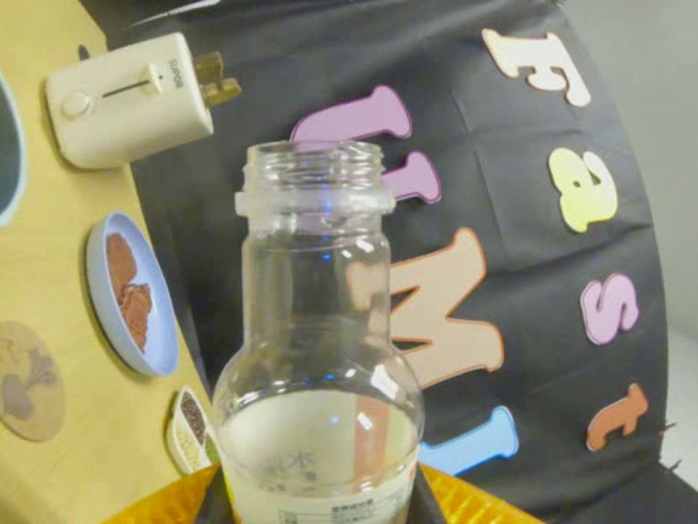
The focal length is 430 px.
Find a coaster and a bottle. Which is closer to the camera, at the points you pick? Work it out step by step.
Coaster: pixel (19, 365), depth ≈ 24.5 cm
Bottle: pixel (315, 392), depth ≈ 10.3 cm
Depths: 10.3 < 24.5
Closer to the camera: bottle
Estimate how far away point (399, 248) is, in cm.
89.6
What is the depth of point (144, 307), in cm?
49.1
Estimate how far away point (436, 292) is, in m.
0.909
